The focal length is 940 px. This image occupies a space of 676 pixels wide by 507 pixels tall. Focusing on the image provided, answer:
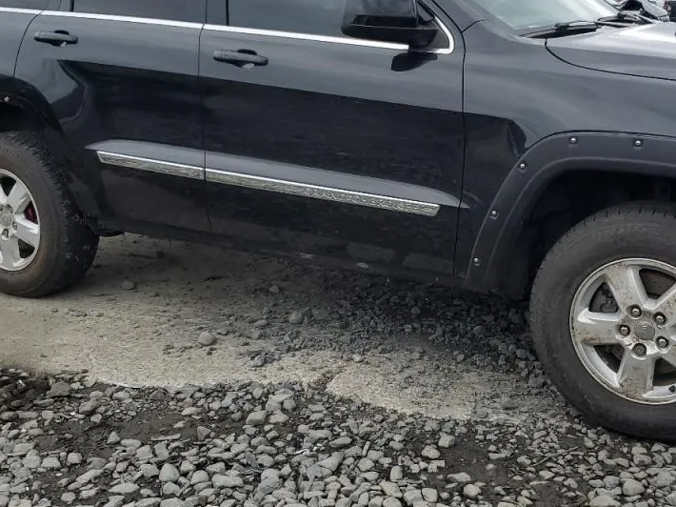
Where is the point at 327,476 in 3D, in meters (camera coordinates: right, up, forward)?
(-0.03, -0.71, 3.08)

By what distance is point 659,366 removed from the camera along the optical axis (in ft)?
10.5

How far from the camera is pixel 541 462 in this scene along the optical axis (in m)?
3.13

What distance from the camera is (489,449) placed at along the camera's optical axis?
3.23 metres

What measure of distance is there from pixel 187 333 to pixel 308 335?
1.80 feet

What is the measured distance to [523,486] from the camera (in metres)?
2.99

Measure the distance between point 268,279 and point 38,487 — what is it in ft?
6.69

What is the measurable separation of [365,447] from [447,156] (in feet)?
3.50

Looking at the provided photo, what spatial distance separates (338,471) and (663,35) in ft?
6.84

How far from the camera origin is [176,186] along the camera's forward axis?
4.07 metres

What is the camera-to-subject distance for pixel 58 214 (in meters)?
4.47

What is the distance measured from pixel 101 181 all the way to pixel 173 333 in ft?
2.44

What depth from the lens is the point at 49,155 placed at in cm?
448

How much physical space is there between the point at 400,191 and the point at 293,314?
1130mm

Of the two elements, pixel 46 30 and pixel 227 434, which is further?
pixel 46 30

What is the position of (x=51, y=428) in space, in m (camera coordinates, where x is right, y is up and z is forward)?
(-1.00, -0.61, 3.48)

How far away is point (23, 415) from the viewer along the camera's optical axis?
3573 mm

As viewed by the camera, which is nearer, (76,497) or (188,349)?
(76,497)

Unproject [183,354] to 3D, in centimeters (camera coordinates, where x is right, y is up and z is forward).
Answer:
(-65, -42, 408)

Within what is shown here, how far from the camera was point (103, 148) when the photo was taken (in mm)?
4225
